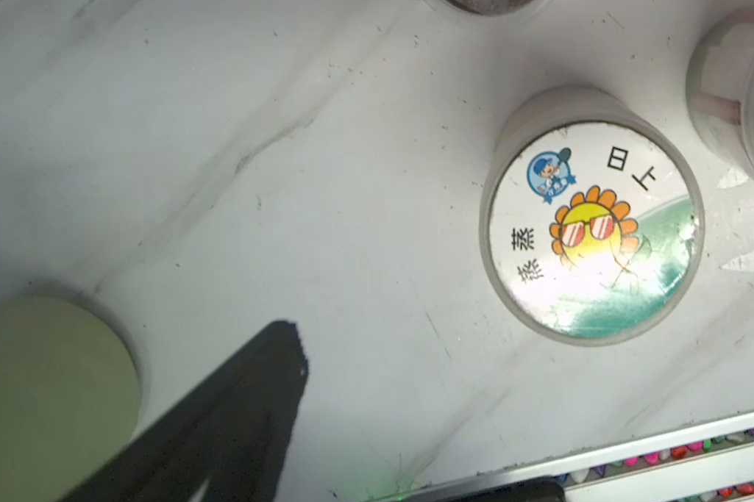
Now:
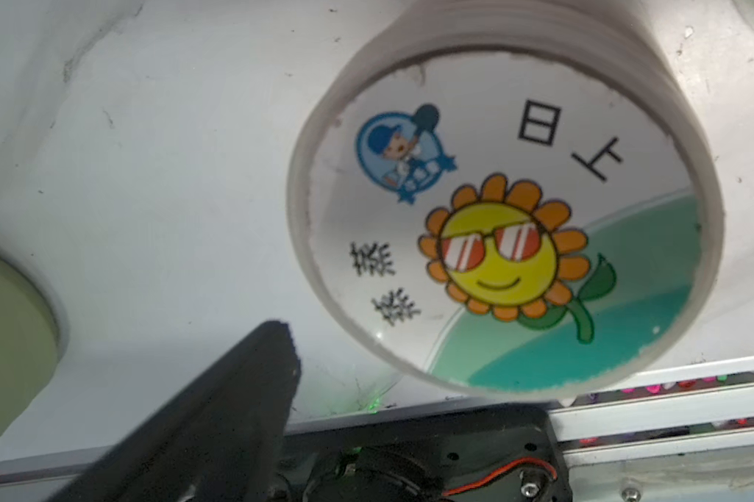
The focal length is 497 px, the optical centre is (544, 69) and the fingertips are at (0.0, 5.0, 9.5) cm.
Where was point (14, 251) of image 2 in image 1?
[128, 323]
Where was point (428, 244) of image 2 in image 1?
[554, 229]
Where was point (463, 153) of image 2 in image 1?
[580, 174]
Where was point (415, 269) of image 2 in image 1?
[545, 245]
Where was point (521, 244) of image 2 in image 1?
[603, 229]
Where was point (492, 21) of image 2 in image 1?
[595, 110]
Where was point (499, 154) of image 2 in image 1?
[597, 175]
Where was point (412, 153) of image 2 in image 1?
[554, 174]
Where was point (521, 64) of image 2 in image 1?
[611, 128]
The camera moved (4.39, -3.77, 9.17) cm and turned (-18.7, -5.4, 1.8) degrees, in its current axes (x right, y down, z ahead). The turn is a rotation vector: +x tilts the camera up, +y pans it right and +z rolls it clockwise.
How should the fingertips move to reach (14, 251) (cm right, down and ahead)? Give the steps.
Match in image 1: (128, 323)
Lens distortion: small
Without the rotation = (128, 323) rotated by (18.7, 5.4, -1.8) degrees = (242, 142)
Disparity in x = 242 - 14 = 228 px
Pixels from centre = 242 - 544 = -302 px
Depth = (focal length · move right - pixels from centre · move ahead) / disparity = (497 · 4.39 - (-302) · 9.17) / 228 = (2181.83 - (-2769.34)) / 228 = 4951.17 / 228 = 21.7 cm
Right of the camera ≈ -23.2 cm
Down from the camera ≈ 7.5 cm
Offset = (right, down, depth) - fingertips = (-23.2, 7.5, 21.7) - (0.0, 5.0, 9.5) = (-23.2, 2.5, 12.2) cm
Would closing now pinch that exact spot? no
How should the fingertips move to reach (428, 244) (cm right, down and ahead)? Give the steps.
Match in image 1: (554, 229)
Lens distortion: small
Without the rotation = (554, 229) rotated by (18.7, 5.4, -1.8) degrees = (602, 61)
Disparity in y = 61 - 244 = -183 px
Pixels from centre = 61 - 69 = -8 px
Depth = (focal length · move down - pixels from centre · move ahead) / disparity = (497 · (-3.77) - (-8) · 9.17) / (-183) = (-1873.69 - (-73.36)) / (-183) = -1800.33 / (-183) = 9.8 cm
Right of the camera ≈ -2.3 cm
Down from the camera ≈ 3.2 cm
Offset = (right, down, depth) - fingertips = (-2.3, 3.2, 9.8) - (0.0, 5.0, 9.5) = (-2.3, -1.8, 0.3) cm
Would closing now pinch that exact spot? maybe
